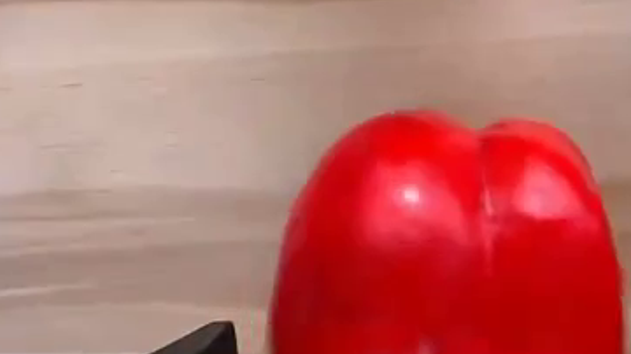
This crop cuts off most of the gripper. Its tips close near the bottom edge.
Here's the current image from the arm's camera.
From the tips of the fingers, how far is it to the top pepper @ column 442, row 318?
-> 7 mm
